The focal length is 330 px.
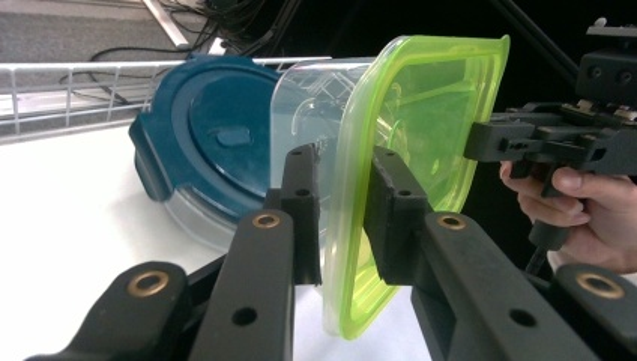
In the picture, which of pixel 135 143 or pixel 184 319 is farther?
pixel 135 143

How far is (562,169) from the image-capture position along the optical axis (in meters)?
0.211

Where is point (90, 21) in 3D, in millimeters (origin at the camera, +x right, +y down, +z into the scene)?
(-1004, -700, 1425)

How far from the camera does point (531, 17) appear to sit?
915 mm

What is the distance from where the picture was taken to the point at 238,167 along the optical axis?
0.183 m

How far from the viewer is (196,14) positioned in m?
1.886

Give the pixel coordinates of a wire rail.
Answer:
(68,91)

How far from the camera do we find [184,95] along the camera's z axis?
0.196 meters

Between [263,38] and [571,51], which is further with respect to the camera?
[263,38]

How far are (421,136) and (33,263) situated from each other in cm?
30.7

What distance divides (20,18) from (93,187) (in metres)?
1.450

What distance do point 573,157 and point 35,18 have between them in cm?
177.5

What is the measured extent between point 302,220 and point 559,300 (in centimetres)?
5.7

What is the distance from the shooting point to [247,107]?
219 millimetres

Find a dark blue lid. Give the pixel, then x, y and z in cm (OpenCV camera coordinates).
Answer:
(218, 142), at (-5.7, -2.2, 18.6)

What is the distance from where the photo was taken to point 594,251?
0.259m

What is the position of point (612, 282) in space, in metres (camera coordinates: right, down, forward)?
(0.056, 0.019, 0.062)

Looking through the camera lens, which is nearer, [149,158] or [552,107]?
[149,158]

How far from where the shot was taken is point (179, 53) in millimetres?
1623
